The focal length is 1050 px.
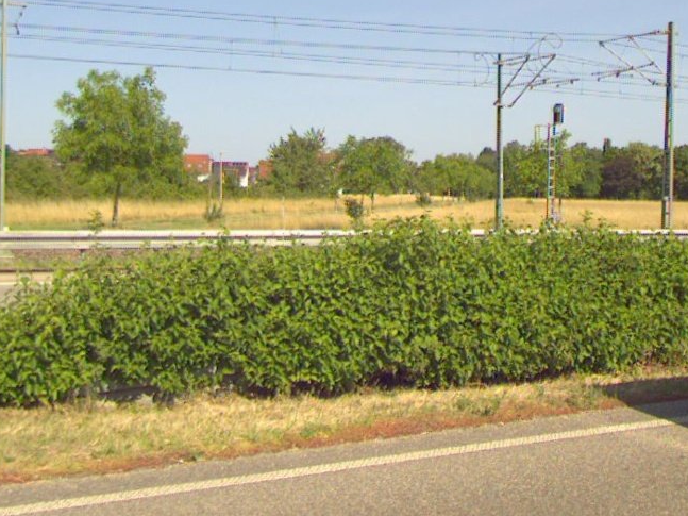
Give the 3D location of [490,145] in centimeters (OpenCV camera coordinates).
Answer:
(624, -462, 4448)

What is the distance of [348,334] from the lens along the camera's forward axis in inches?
325

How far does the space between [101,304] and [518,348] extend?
3.47 m

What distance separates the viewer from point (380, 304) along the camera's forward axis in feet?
28.3

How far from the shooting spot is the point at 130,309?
779 centimetres

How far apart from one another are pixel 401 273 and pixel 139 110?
36058 millimetres

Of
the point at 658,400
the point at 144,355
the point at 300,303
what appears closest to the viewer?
the point at 658,400

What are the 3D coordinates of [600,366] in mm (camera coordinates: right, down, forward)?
(2209, 890, 9138)

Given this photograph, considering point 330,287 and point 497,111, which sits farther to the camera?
point 497,111

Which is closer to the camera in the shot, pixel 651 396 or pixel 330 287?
pixel 651 396

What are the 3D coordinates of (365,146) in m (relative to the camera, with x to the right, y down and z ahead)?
(0.94, -5.00, 48.33)

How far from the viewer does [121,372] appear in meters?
7.74

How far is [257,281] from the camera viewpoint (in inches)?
330

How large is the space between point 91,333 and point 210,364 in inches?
36.9

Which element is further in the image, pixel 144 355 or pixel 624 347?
pixel 624 347

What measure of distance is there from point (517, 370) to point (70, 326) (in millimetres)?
3838

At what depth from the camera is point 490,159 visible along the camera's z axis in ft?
146

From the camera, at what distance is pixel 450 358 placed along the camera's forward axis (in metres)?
8.64

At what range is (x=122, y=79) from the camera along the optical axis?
44.3 meters

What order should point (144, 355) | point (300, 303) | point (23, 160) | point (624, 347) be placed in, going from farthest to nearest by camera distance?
1. point (23, 160)
2. point (624, 347)
3. point (300, 303)
4. point (144, 355)

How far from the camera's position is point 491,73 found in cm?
4419

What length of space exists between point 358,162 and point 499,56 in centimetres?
801

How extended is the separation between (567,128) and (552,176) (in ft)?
8.06
